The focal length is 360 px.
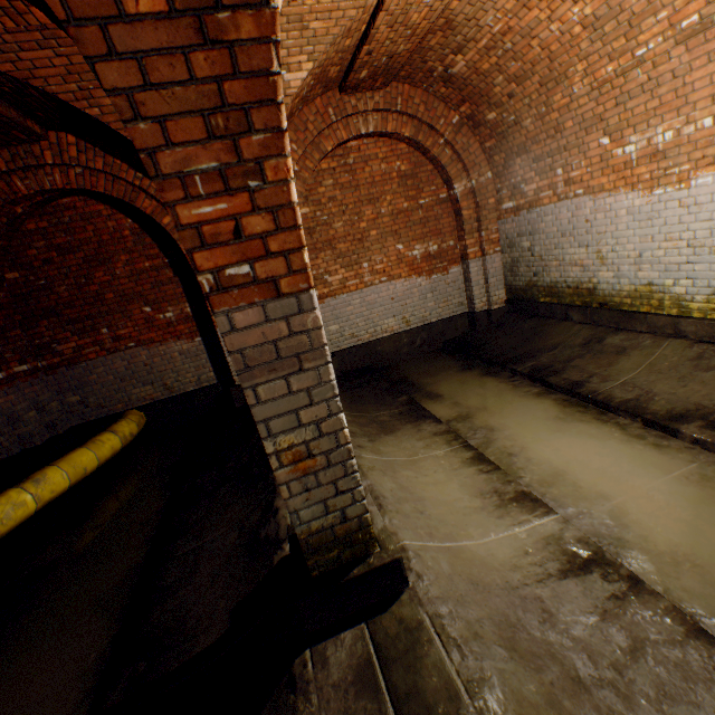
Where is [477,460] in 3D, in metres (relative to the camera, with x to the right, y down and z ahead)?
(1.22, 1.05, 3.62)

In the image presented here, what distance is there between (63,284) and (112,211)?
1.46 meters

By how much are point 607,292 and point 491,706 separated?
18.0ft

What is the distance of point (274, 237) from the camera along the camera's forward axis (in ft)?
5.10

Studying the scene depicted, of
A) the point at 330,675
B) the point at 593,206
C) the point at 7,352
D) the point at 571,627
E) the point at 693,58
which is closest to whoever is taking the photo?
the point at 330,675

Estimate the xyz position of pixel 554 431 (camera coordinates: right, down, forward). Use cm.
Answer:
(220, 83, 399)

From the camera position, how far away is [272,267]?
1587 mm

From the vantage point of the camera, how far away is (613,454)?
11.3 ft

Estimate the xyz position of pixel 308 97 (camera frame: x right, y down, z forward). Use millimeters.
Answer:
(-725, -3874, 5332)

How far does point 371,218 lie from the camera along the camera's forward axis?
6.78 metres

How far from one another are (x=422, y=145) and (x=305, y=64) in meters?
2.81

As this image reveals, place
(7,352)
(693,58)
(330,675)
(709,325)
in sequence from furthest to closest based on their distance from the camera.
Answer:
(7,352), (709,325), (693,58), (330,675)

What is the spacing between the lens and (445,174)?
6.78 meters

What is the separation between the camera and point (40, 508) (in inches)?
175

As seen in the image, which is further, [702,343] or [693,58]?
[702,343]

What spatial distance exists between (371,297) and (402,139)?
2883 mm

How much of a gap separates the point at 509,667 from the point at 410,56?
269 inches

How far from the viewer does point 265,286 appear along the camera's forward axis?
1.60 m

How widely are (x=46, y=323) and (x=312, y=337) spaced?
21.7ft

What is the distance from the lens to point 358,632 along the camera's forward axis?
6.32 feet

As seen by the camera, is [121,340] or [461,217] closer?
[121,340]

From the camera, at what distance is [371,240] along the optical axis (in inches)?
271

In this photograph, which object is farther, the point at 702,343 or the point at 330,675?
the point at 702,343
